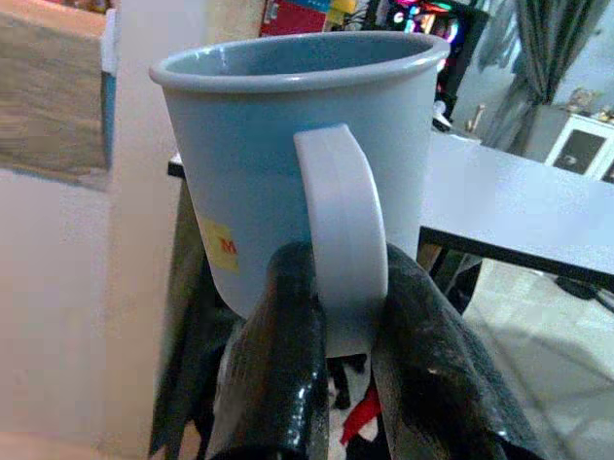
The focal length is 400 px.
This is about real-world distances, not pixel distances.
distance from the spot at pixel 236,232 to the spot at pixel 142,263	53.3 centimetres
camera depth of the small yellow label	12.1 centimetres
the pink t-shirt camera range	no pink t-shirt in this image
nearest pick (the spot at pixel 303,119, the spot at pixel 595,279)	the spot at pixel 303,119
